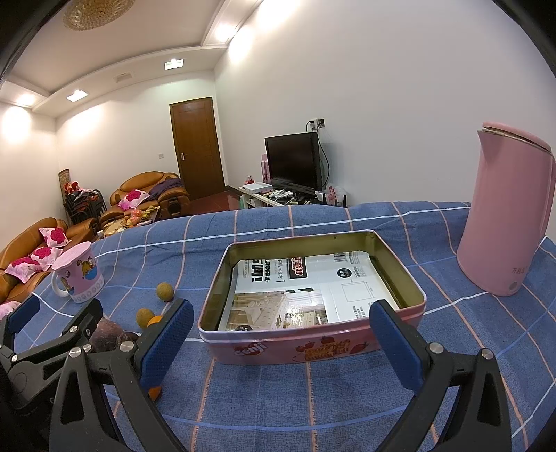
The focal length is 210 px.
Operator: What's the as-the-crow-flies distance from the spot at (x=107, y=202) to the spot at (x=401, y=247)? I need it in metres.
Robot: 4.56 metres
Operator: distance from camera to the spot at (x=401, y=247)? I need it in metres.
Robot: 0.29 metres
Operator: I want to know how far the spot at (x=190, y=112) is from the camera. I need it in metres.
Robot: 3.40 metres
Operator: Report the depth value at the spot at (x=339, y=131). I need it in metres.
Robot: 1.35 metres
Operator: Tell me the distance between the spot at (x=228, y=90) and the spot at (x=272, y=182). I need it in metres.
Robot: 2.22 metres
Operator: Depth to the spot at (x=228, y=90), please. I need it in metres.
Robot: 2.90 metres
Operator: which one closer to camera, the spot at (x=272, y=182) or the spot at (x=373, y=215)?
Robot: The spot at (x=373, y=215)
